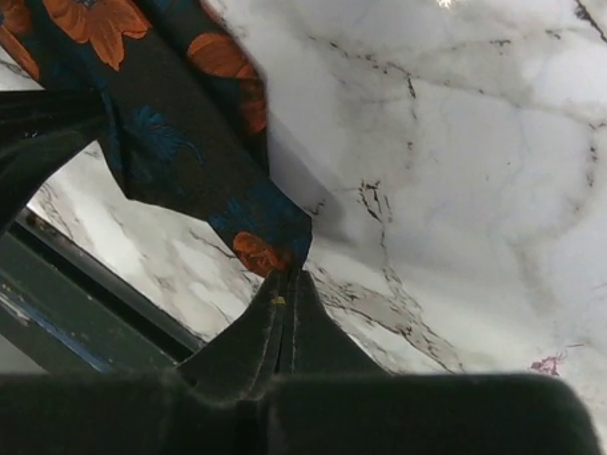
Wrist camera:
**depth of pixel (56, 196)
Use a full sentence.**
The depth of pixel (56, 196) is 9.1 inches.

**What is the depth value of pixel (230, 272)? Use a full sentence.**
Pixel (230, 272) lies at roughly 7.8 inches from the camera.

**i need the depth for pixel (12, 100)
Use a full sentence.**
By my estimate, pixel (12, 100) is 5.7 inches from the camera.

